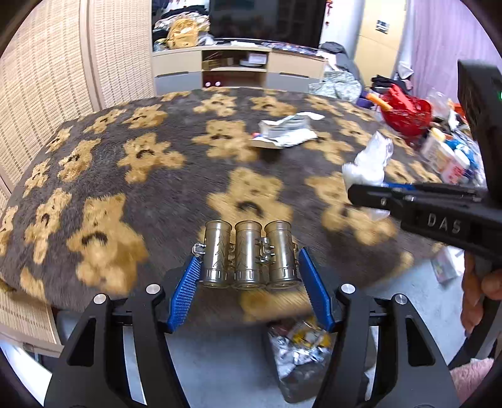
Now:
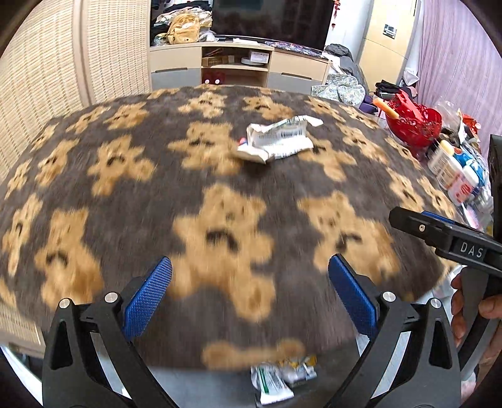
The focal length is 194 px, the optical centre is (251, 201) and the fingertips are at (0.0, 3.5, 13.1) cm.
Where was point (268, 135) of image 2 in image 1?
[278, 129]
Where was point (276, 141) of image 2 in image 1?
[285, 133]
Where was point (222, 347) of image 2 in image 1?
[258, 293]
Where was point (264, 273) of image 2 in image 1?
[286, 232]
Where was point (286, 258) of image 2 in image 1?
[303, 221]
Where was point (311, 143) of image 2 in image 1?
[314, 134]
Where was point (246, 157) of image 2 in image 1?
[263, 145]
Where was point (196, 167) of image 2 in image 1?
[220, 156]
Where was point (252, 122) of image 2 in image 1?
[262, 119]
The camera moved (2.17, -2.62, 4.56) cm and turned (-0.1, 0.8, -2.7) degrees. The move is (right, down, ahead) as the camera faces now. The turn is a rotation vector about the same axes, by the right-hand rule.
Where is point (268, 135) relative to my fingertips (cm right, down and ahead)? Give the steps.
Match in image 1: (278, 129)
Lens distortion: too large to triangulate
Depth by eye ≈ 24.4 cm
Right of the camera ≈ 2.3 cm
Down from the camera ≈ -8.7 cm
From the fingertips = (right, down, depth) − fingertips = (2.3, -8.7, 24.4) − (0.0, 3.5, 13.1) = (2.3, -12.2, 11.3) cm
Between the fingers? no
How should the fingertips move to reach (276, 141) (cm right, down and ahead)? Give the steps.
Match in image 1: (285, 133)
Lens distortion: small
Corrected for the turn = (285, 133) rotated by (0.1, -0.8, 2.7) degrees = (285, 134)
Disparity in x = 285 − 276 = 9 px, too small to triangulate
Depth by eye ≈ 25.7 cm
Right of the camera ≈ 3.5 cm
Down from the camera ≈ -8.4 cm
From the fingertips = (right, down, depth) − fingertips = (3.5, -8.4, 25.7) − (0.0, 3.5, 13.1) = (3.5, -11.9, 12.6) cm
Between the fingers? no
